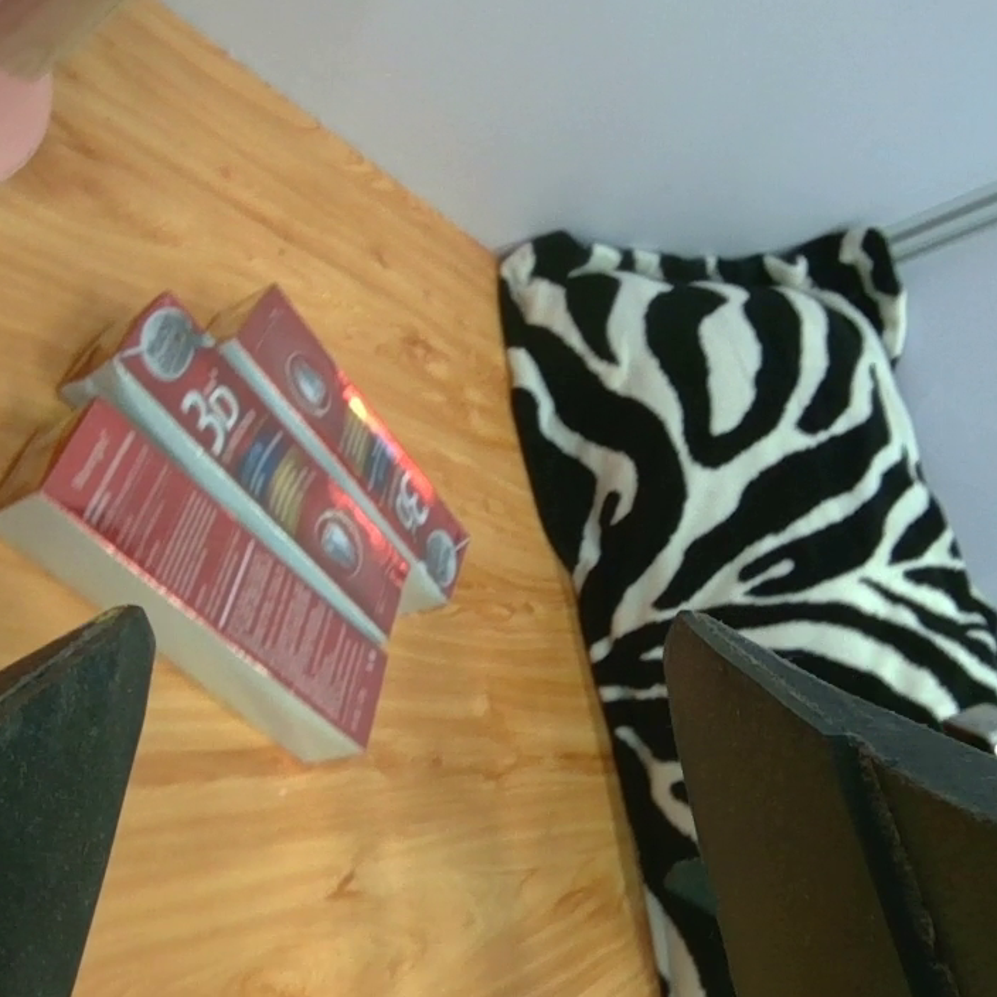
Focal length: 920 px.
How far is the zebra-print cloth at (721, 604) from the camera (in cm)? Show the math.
Actual size ≈ 32.0 cm
Edge pixels: (586, 639), (956, 544)
Size in the image = √((956 - 586)² + (639 - 544)²) = 382 px
Distance from the camera = focal length × actual size / size in the image = 920 × 32.0 / 382 = 77.1 cm
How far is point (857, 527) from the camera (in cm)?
72.8
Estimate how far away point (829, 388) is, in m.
0.777
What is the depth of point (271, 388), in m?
0.456
